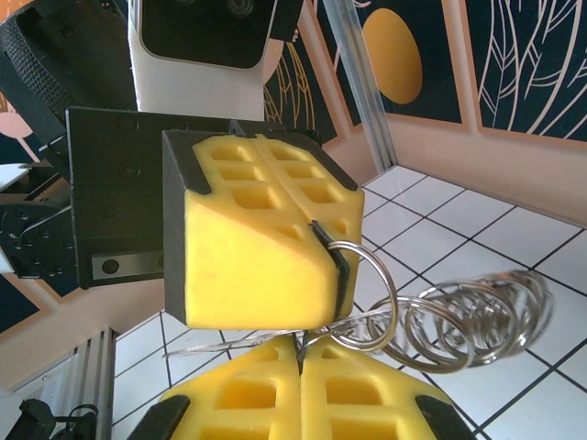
Question: which one closer to camera, the surface at column 488, row 204 or the surface at column 329, row 203?
Answer: The surface at column 329, row 203

Question: For this image, determine the depth of the surface at column 449, row 225.
Answer: Approx. 59.1 centimetres

Question: What distance is the surface at column 391, row 174 from the camera at?
Answer: Approx. 79.9 centimetres

Question: Find the depth of the surface at column 302, row 58.
Answer: Approx. 72.0 centimetres

Question: Compute the depth of the surface at column 330, row 243 in camera coordinates.
Answer: Approx. 7.8 centimetres

Question: What distance is the surface at column 543, row 363 from the camera at?
Answer: Approx. 37.0 centimetres

Question: How far is the surface at column 391, row 174 located from the surface at column 302, row 58?
Answer: Approx. 30.8 centimetres

